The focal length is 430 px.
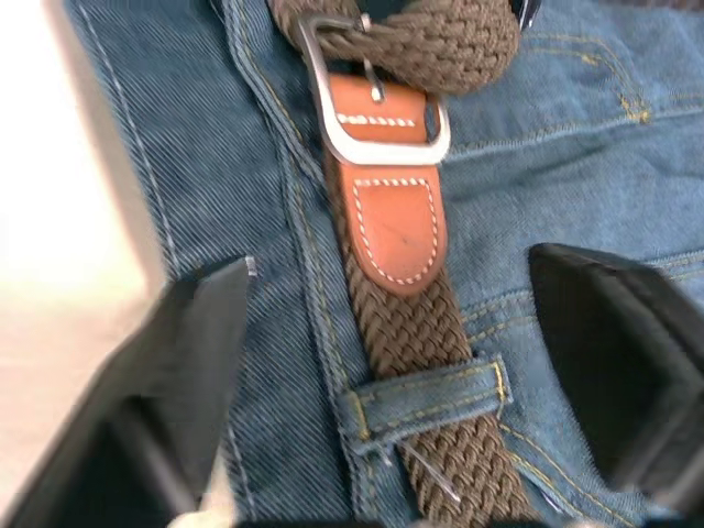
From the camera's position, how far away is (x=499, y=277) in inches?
5.12

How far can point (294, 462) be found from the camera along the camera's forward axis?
9.7 centimetres

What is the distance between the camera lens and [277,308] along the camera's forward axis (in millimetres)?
107

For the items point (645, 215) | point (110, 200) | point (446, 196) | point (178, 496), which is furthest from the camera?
point (645, 215)

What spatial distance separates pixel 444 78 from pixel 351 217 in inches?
1.90

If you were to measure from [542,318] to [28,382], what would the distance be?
0.362 ft

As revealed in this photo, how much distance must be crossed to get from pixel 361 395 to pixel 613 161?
0.458 ft

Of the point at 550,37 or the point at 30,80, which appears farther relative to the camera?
the point at 550,37

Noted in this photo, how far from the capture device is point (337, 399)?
102 mm

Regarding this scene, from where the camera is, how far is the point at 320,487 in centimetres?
9.8

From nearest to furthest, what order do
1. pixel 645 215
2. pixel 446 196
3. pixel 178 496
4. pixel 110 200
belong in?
pixel 178 496 → pixel 110 200 → pixel 446 196 → pixel 645 215

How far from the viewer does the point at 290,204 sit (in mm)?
114

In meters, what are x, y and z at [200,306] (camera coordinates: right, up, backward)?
(-0.026, -0.008, -0.075)

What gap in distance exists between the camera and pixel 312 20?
0.119 m

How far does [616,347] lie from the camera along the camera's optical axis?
6.7 centimetres

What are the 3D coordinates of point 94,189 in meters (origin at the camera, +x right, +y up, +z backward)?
(-0.062, 0.017, -0.104)

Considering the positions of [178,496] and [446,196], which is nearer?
[178,496]

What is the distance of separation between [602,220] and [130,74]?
6.23 inches

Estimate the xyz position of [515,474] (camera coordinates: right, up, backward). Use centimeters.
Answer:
(4.1, -5.3, -10.8)

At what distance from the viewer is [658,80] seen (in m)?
0.205

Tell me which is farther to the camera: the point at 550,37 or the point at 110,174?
the point at 550,37
